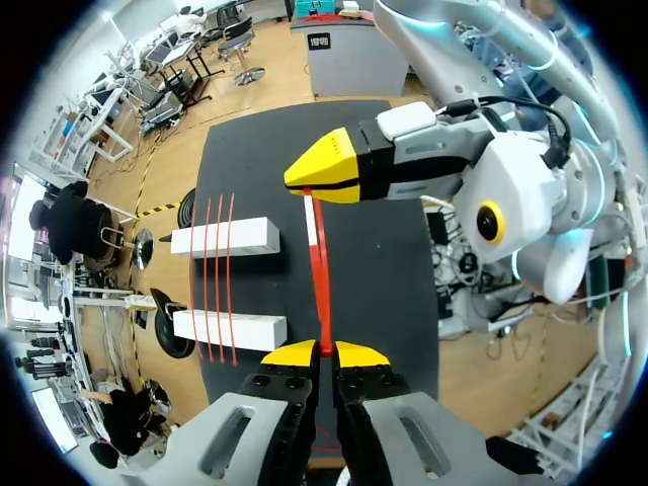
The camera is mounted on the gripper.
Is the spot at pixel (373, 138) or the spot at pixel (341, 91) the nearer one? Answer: the spot at pixel (373, 138)
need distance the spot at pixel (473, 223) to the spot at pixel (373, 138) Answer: 9.1 cm
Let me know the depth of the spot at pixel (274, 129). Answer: 62.1 cm
